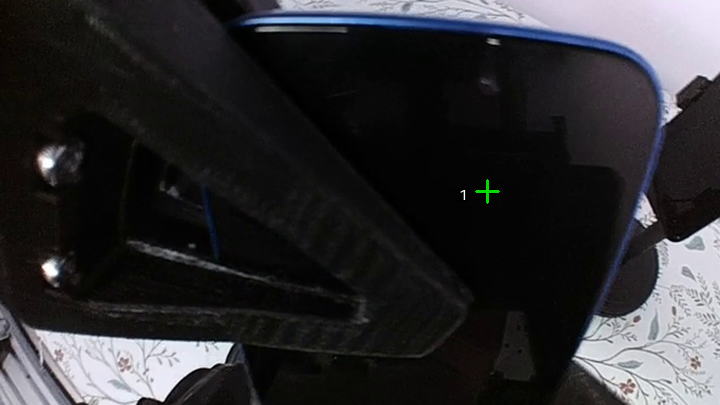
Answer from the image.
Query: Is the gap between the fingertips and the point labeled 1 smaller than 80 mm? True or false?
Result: True.
